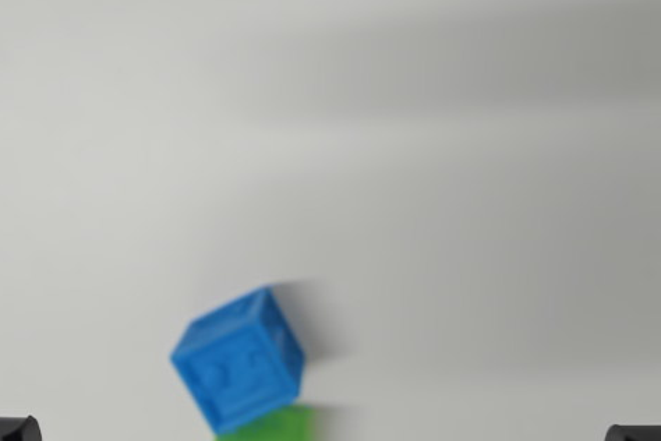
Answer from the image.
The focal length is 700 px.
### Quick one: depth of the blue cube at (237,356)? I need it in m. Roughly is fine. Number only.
0.38

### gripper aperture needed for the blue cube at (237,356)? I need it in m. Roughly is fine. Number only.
0.07

